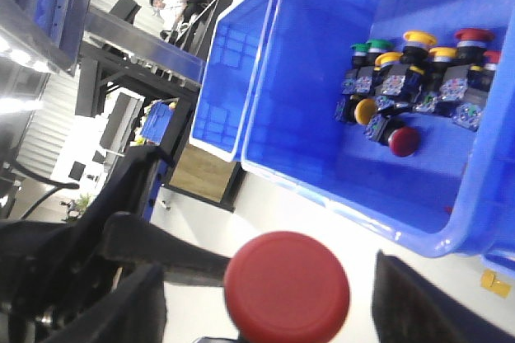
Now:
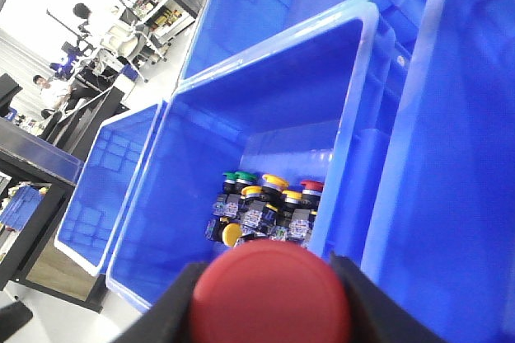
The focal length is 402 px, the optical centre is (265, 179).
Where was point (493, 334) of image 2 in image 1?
out of view
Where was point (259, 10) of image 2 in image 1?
out of view
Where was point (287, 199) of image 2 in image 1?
[435, 59]
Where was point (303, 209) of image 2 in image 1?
[459, 65]
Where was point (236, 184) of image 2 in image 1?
[367, 55]
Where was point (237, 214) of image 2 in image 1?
[371, 89]
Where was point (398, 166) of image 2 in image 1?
out of view
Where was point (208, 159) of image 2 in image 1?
[334, 32]
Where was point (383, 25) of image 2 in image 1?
out of view
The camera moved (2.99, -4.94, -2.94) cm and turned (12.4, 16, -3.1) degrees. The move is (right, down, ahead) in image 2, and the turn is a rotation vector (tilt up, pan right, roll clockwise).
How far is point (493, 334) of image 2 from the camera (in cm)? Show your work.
Match in image 1: out of view, so can't triangulate
Depth by eye: about 30.4 cm
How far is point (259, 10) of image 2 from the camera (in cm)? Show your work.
Match in image 1: out of view, so can't triangulate
Depth by eye: about 76.1 cm
